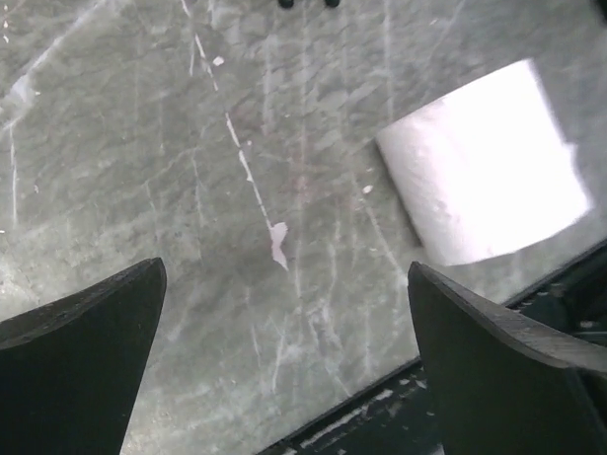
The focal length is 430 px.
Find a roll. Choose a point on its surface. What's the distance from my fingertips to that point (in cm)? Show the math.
Where the fingertips would meet: at (285, 270), depth ≈ 14.9 cm
Roll: at (483, 175), depth ≈ 24.8 cm
Forward = object depth - fingertip depth = 24.8 - 14.9 = 9.9 cm
Right of the fingertips ≈ 11.1 cm
Down from the fingertips ≈ -4.4 cm
Total distance = sqrt(forward^2 + right^2 + down^2) = sqrt(9.9^2 + 11.1^2 + (-4.4)^2) = 15.5 cm
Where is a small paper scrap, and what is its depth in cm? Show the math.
Location: (277, 243)
Edges: (278, 223), (278, 263)
Span in pixels = 263 - 223 = 40 px
Physical span ≈ 2.7 cm
Distance from the camera = focal length * physical span / span in pixels = 430 * 2.7 / 40 = 29.0 cm
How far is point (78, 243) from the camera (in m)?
0.250
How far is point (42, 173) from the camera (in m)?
0.248
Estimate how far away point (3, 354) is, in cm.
7.0
